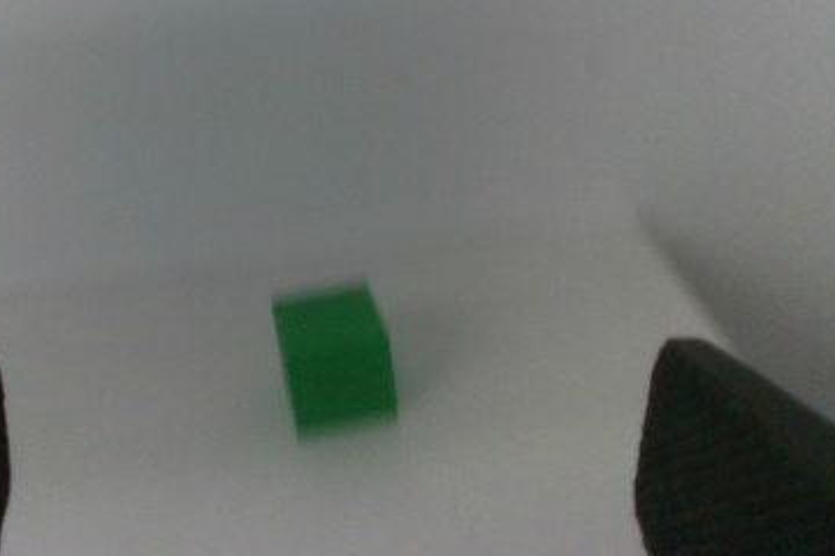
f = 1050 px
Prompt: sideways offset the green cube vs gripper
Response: Right by 0.022 m.

